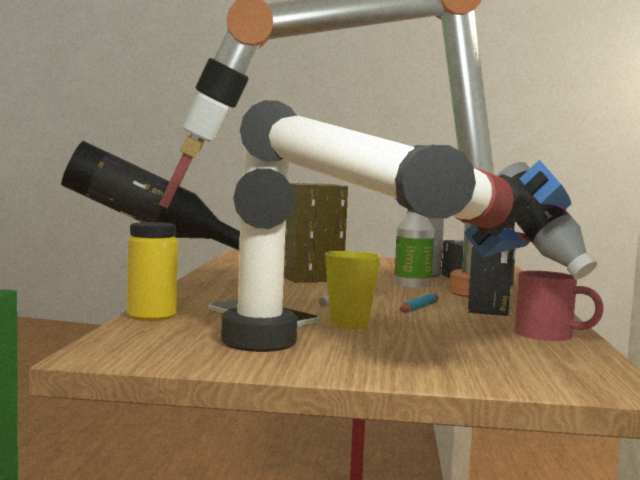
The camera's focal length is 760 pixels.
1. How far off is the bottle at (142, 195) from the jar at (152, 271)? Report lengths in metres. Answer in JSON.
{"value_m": 0.23}
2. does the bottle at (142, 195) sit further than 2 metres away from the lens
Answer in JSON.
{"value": false}
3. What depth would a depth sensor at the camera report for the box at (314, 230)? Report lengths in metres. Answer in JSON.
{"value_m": 1.28}
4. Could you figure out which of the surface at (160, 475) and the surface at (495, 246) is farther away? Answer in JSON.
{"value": "surface at (160, 475)"}
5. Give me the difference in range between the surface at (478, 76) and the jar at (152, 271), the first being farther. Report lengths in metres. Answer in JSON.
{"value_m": 0.24}
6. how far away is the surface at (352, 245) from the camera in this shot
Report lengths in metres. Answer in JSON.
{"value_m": 4.39}
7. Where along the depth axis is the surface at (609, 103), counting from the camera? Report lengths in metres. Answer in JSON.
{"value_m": 3.99}
